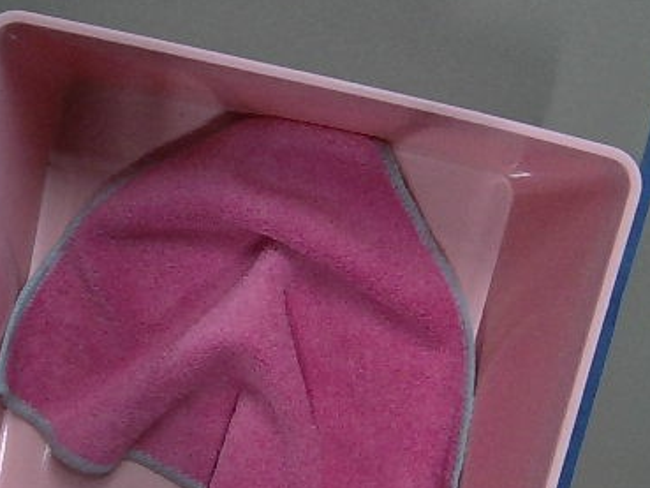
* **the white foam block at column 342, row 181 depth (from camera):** white foam block not visible
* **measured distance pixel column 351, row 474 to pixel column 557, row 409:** 0.13 metres
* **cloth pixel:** column 249, row 337
